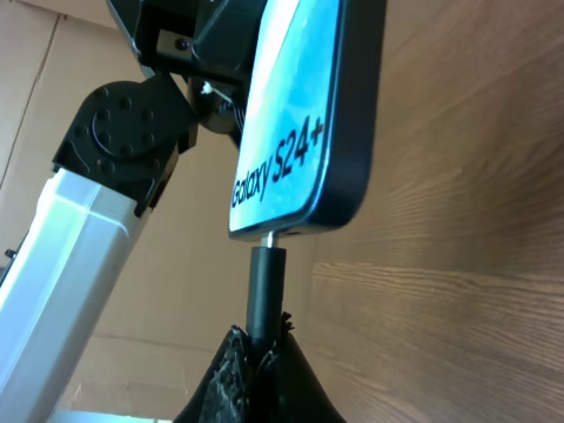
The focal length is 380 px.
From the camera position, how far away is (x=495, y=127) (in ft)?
1.346

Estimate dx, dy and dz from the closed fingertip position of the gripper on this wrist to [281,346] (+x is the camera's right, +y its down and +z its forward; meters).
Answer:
(0.003, -0.006, -0.013)

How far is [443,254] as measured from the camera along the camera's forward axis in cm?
45.4

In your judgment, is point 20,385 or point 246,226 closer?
point 246,226

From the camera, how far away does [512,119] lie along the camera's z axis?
1.277ft

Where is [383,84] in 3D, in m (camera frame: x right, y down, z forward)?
(0.185, -0.232, 0.698)

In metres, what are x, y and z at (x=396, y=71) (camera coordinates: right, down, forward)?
(0.198, -0.243, 0.661)

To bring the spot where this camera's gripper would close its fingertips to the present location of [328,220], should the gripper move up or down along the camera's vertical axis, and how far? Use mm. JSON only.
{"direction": "up", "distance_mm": 33}

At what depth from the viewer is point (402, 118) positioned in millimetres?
607

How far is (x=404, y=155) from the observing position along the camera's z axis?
0.582 meters

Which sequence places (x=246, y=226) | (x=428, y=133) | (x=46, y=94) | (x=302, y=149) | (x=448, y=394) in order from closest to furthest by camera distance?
1. (x=302, y=149)
2. (x=246, y=226)
3. (x=448, y=394)
4. (x=428, y=133)
5. (x=46, y=94)

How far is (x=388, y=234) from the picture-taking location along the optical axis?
0.585 meters

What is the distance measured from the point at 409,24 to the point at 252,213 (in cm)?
67.5

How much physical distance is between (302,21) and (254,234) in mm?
49

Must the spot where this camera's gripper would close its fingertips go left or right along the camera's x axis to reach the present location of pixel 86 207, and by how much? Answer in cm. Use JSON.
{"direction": "left", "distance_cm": 11.0}

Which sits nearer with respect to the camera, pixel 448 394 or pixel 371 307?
pixel 448 394

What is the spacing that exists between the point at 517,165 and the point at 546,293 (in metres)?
0.125

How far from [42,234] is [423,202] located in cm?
44.3

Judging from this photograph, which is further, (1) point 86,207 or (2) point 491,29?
(2) point 491,29

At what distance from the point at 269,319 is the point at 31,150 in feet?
3.043

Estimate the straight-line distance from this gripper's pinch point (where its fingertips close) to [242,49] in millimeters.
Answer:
113

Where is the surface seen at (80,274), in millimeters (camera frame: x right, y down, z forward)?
(-117, 37, 218)

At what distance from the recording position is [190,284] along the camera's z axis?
837mm

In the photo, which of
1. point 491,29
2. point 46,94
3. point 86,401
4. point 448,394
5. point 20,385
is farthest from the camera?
point 46,94

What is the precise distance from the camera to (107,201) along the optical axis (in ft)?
0.717

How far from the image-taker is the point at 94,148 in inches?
8.47

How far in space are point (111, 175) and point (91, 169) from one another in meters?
0.011
